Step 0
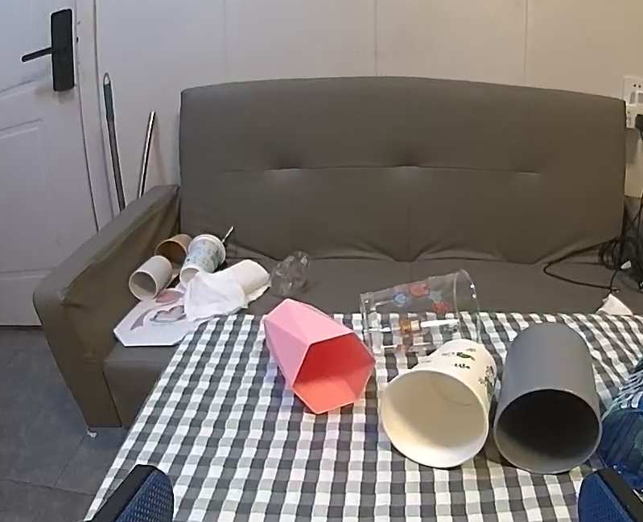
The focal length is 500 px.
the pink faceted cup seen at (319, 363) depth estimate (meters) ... 0.354
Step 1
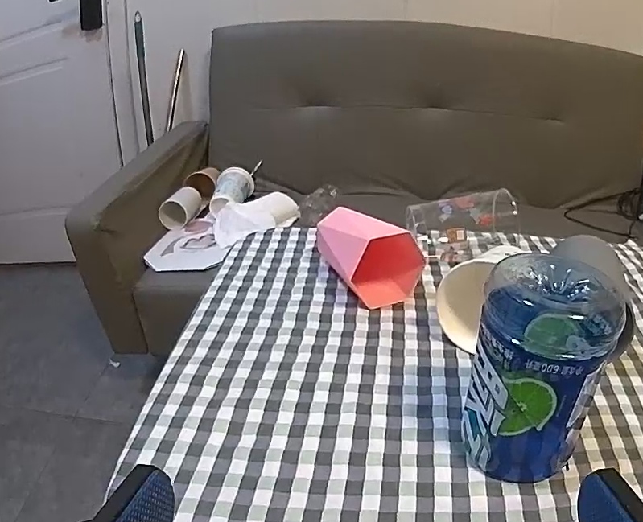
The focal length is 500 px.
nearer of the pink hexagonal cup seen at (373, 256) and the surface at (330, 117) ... pink hexagonal cup seen at (373, 256)
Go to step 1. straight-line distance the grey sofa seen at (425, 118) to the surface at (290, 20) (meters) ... 0.454
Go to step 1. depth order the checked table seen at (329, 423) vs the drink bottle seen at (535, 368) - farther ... checked table
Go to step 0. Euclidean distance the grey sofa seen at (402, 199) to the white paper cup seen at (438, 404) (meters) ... 0.927
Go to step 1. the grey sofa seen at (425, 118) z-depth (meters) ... 1.170
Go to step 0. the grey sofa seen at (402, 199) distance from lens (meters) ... 1.181
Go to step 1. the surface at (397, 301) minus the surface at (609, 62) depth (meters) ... -0.649
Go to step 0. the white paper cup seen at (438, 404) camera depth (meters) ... 0.294
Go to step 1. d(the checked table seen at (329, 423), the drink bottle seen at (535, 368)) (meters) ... 0.131
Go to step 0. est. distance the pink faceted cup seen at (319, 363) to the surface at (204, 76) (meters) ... 1.117
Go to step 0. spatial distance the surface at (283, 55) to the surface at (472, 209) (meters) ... 0.630
